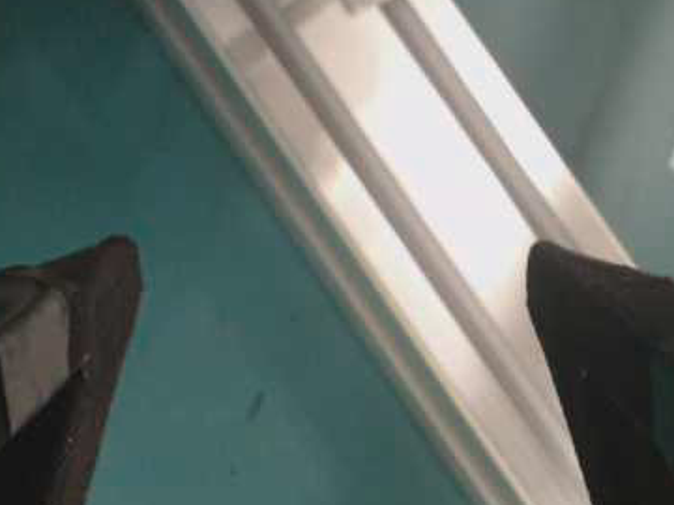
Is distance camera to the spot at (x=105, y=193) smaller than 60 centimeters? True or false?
True.

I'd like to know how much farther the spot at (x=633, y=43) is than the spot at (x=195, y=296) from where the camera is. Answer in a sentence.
The difference in camera distance, the spot at (x=633, y=43) minus the spot at (x=195, y=296), is 5.2 centimeters.

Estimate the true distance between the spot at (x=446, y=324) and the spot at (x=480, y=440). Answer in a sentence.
Taking depth into account, the spot at (x=446, y=324) and the spot at (x=480, y=440) are 2.7 centimeters apart.

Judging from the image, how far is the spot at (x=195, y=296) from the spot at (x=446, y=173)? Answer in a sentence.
The estimated distance from the spot at (x=446, y=173) to the spot at (x=195, y=296) is 6.5 centimeters.

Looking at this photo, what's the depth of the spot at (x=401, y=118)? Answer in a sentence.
The distance from the camera to the spot at (x=401, y=118) comes out to 27.6 centimeters.

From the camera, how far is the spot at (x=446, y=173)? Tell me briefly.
The camera depth at the spot at (x=446, y=173) is 27.6 centimeters.

